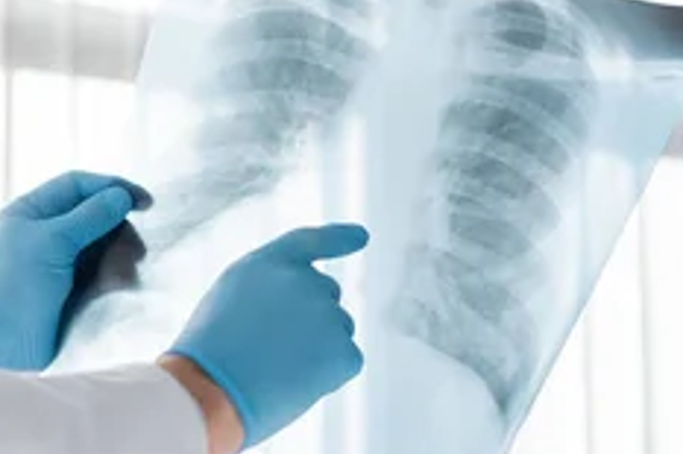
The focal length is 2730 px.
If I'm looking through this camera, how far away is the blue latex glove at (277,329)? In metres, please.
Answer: roughly 1.21 m
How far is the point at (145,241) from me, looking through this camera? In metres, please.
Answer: roughly 1.43 m
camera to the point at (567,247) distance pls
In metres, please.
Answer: roughly 1.36 m
